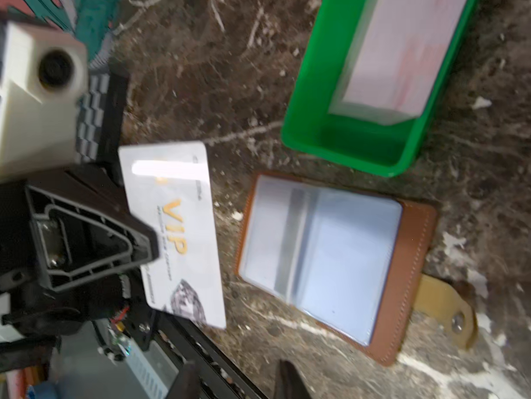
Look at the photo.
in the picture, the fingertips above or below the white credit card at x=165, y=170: below
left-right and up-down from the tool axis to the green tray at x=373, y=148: right: 0.106 m; up: 0.027 m
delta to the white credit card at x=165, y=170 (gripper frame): left: 0.030 m; up: 0.041 m; forward: 0.067 m
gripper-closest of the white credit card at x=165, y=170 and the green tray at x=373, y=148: the white credit card
